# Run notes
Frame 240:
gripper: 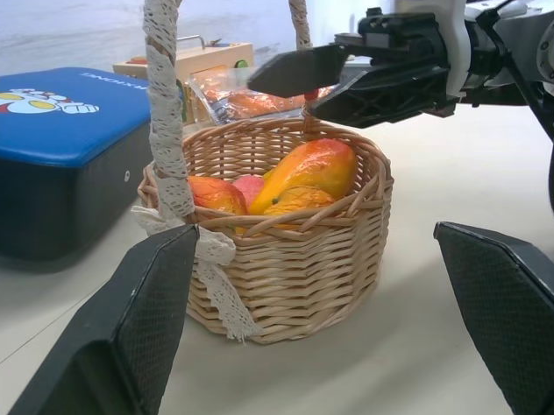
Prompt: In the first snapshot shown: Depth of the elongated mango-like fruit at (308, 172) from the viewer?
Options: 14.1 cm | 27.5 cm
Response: 27.5 cm

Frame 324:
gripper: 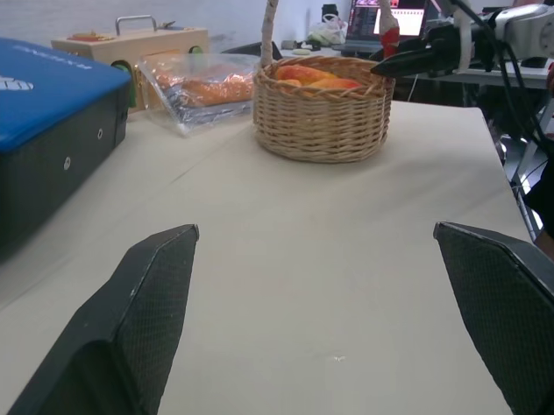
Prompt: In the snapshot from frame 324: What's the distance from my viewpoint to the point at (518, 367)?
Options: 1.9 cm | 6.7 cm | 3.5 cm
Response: 6.7 cm

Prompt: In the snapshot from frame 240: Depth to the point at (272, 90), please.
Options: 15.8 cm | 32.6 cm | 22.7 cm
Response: 22.7 cm

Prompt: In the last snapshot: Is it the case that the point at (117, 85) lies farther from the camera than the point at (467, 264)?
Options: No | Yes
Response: Yes

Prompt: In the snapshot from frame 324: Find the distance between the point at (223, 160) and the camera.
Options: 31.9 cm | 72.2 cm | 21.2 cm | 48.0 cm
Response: 48.0 cm

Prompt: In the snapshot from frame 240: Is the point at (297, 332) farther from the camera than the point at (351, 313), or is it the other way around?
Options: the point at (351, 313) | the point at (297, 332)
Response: the point at (351, 313)

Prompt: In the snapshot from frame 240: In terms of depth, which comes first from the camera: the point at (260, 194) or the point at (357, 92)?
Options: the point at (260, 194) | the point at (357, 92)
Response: the point at (357, 92)

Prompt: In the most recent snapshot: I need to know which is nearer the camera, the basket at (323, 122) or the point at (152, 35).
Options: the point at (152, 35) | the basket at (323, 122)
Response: the basket at (323, 122)

